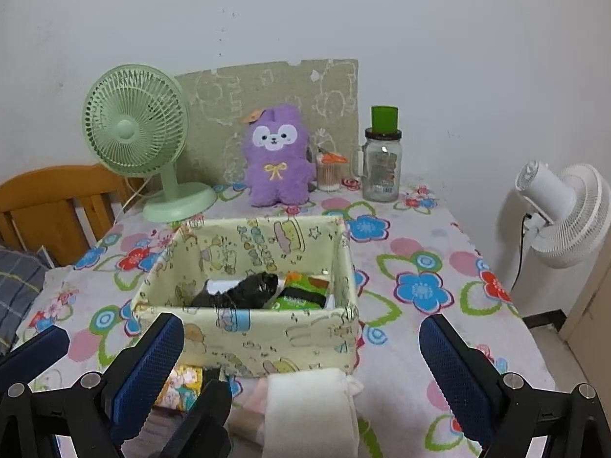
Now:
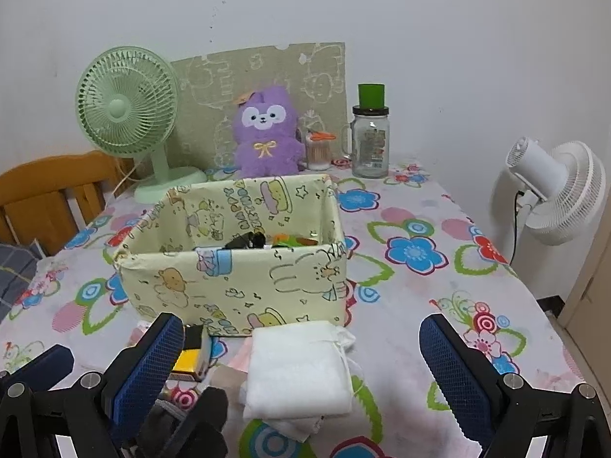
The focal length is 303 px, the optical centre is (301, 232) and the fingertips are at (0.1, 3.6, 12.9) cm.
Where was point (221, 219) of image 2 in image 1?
[234, 255]
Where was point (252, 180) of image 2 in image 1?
[265, 219]
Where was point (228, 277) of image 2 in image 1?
[246, 333]
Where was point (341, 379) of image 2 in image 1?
[348, 422]
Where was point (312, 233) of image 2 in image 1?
[324, 270]
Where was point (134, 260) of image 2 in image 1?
[153, 314]
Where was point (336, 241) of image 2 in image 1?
[350, 304]
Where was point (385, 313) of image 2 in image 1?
[392, 355]
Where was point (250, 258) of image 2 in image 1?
[268, 320]
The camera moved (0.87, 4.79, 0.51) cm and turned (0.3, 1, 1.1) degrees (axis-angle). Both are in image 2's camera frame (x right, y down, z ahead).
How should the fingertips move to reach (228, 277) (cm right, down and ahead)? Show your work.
Match in image 1: (246, 333)
Lens distortion: too large to triangulate
Estimated depth ≈ 22.0 cm
Right of the camera = (x - centre x) × depth / focal length = (228 - 301) × 22.0 / 303 = -5.3 cm
Down from the camera = (y - centre y) × depth / focal length = (277 - 232) × 22.0 / 303 = 3.3 cm
Offset = (right, down, depth) - fingertips = (-5.3, 3.3, 22.0) - (0.1, 3.6, 12.9) = (-5.4, -0.3, 9.1) cm
Between the fingers? no
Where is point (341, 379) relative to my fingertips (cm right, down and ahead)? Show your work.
Match in image 1: (348, 422)
Lens distortion: too large to triangulate
Estimated depth ≈ 17.9 cm
Right of the camera ≈ 2.6 cm
Down from the camera ≈ 9.6 cm
Offset = (right, down, depth) - fingertips = (2.6, 9.6, 17.9) - (0.1, 3.6, 12.9) = (2.5, 6.0, 5.0) cm
Between the fingers? no
